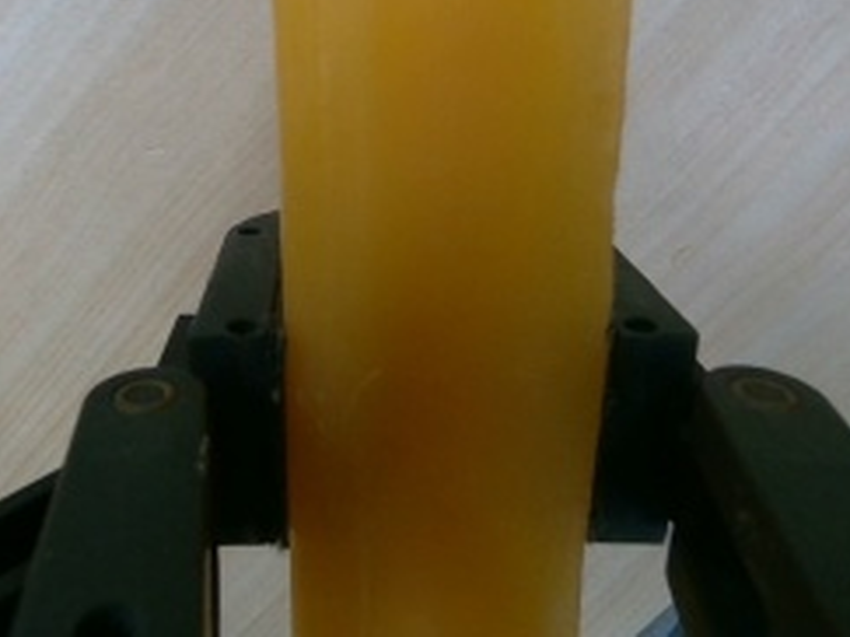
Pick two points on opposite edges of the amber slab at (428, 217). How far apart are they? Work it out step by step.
Real size ≈ 3.1 cm
Opposite edges: (281, 217), (613, 217)
Size in pixels = 613 - 281 = 332 px
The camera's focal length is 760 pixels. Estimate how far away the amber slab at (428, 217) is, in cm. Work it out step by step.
Distance = focal length * real size / size in pixels = 760 * 3.1 / 332 = 7.1 cm
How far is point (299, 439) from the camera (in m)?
0.076
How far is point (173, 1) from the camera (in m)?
0.153
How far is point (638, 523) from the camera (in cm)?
8.0
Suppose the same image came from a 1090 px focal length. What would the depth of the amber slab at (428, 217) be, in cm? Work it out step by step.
Distance = focal length * real size / size in pixels = 1090 * 3.1 / 332 = 10.2 cm
